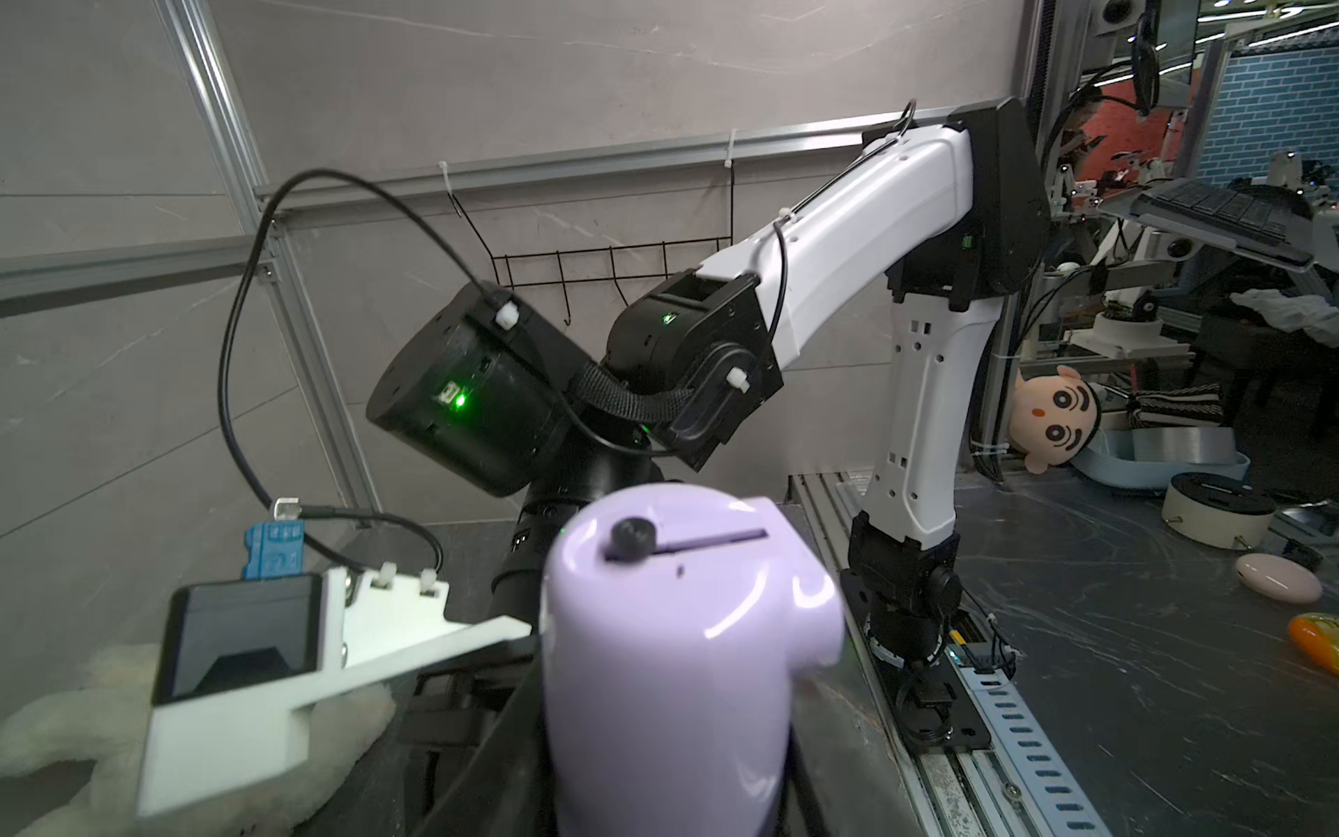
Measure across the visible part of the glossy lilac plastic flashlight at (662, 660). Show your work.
Physical span ≈ 4.5 cm
Edges: (542, 660), (837, 660)
Span in the image = 837 - 542 = 295 px
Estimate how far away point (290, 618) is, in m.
0.13
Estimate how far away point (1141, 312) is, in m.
1.04
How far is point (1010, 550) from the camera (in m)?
0.60
